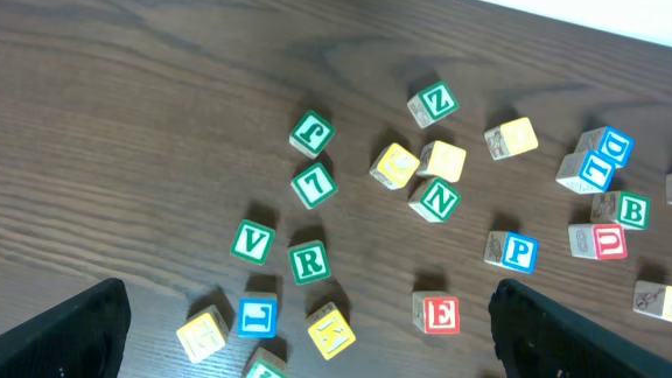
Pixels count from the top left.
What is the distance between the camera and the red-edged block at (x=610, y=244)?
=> The depth of the red-edged block at (x=610, y=244) is 341 millimeters.
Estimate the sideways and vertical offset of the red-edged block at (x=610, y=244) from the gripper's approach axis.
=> In the gripper frame, pointing the fingers straight at the red-edged block at (x=610, y=244) calls for a shift of 277 millimeters right and 140 millimeters down.
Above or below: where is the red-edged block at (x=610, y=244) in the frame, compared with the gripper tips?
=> The red-edged block at (x=610, y=244) appears above the gripper tips in the frame.
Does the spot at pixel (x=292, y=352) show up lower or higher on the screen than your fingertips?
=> The spot at pixel (x=292, y=352) is lower in the photo.
